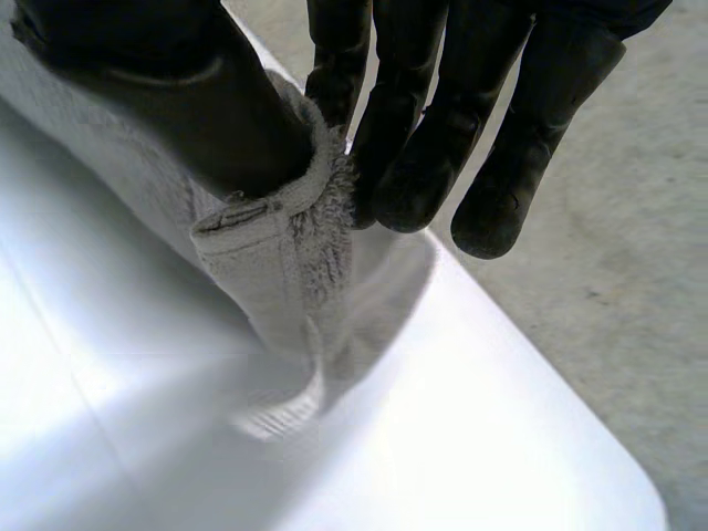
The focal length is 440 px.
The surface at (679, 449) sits 54 cm from the camera.
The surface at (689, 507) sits 55 cm from the camera.
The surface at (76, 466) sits 18 cm from the camera.
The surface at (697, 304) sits 51 cm from the camera.
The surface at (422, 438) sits 32 cm from the camera.
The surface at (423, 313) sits 45 cm from the camera.
